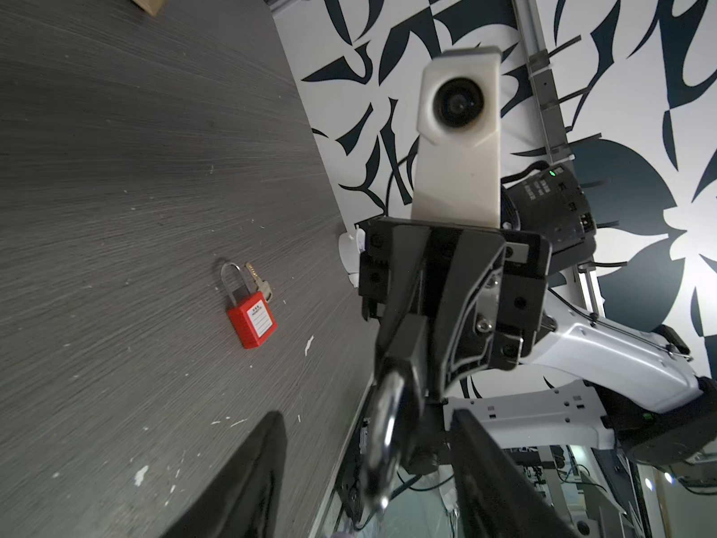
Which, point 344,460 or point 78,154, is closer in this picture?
point 78,154

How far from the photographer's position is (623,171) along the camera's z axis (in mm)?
548

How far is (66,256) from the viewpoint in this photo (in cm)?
20.8

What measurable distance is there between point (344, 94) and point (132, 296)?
0.582 m

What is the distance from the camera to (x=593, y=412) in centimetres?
35.5

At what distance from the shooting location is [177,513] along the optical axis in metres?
0.235

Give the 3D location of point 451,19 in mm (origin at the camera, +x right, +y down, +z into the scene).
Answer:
(180, -450, 559)

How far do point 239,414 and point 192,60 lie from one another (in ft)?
1.247

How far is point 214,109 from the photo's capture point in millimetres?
373

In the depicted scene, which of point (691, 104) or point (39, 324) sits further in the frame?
point (691, 104)

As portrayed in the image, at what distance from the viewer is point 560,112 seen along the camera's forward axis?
526mm

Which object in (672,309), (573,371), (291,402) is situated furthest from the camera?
(672,309)

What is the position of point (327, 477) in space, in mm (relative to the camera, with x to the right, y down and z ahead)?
(-40, 254, 403)

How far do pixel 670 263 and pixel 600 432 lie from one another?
44.1cm

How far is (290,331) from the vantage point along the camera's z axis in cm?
40.9

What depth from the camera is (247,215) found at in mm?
384

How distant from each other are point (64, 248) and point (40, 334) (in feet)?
0.177

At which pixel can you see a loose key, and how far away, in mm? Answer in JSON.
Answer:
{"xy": [259, 279], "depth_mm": 376}
